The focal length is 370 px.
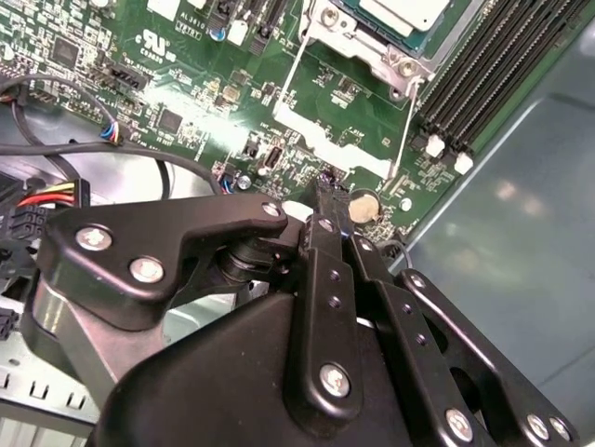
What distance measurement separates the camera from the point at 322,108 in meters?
0.201

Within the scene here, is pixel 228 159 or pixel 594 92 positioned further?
pixel 228 159

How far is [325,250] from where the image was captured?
0.357 feet

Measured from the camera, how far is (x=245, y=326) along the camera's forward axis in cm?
7.4

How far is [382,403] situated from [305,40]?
155 mm

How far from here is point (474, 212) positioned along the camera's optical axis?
202mm

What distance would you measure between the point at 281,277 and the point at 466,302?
111 mm

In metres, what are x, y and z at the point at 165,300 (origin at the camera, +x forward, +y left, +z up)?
(0.068, 0.025, -0.015)

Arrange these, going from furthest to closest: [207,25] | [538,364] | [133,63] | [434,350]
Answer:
[133,63] > [207,25] > [538,364] > [434,350]

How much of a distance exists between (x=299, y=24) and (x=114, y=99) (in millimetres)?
105

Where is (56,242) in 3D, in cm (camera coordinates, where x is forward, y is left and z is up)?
(6.5, 4.3, -0.4)

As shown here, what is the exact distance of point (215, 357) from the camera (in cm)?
6.4

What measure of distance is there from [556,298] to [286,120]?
0.150m

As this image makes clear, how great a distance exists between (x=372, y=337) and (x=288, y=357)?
0.094 ft

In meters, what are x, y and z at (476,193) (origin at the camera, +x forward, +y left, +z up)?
(0.206, -0.102, 0.016)

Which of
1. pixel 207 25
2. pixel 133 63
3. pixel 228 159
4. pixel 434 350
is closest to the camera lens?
pixel 434 350

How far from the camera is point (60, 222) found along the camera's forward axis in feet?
0.227

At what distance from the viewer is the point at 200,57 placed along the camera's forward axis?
0.610 feet

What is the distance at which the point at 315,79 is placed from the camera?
19.3 centimetres

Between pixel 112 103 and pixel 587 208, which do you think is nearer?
pixel 587 208

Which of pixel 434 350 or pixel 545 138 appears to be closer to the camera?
pixel 434 350

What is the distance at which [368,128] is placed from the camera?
0.677 feet

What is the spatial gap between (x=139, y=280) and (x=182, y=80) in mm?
154
